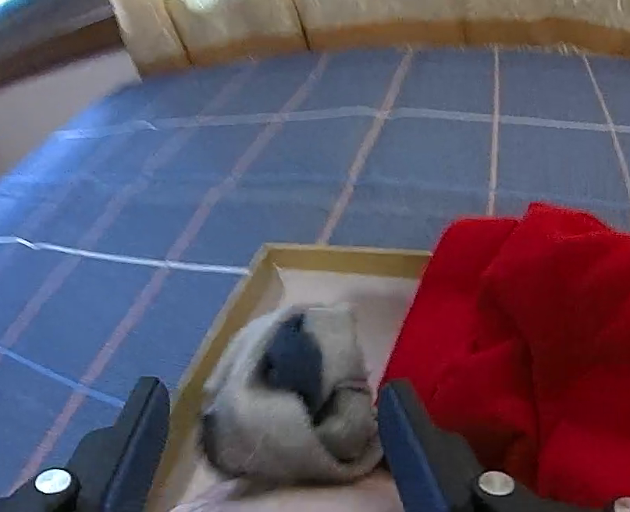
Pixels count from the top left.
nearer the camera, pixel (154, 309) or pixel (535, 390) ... pixel (535, 390)
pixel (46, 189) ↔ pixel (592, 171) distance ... 0.46 metres
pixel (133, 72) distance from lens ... 0.64 metres
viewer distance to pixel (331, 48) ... 0.49 metres
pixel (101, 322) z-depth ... 0.26 metres
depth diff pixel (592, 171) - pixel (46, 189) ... -0.15 metres
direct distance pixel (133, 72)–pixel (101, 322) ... 0.52 metres
